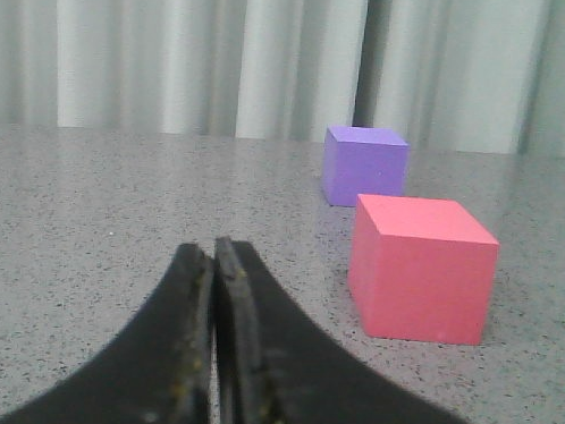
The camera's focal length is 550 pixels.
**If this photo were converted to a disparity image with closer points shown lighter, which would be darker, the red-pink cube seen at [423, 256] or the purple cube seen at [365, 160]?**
the purple cube

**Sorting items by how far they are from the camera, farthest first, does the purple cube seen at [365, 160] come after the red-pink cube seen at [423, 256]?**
no

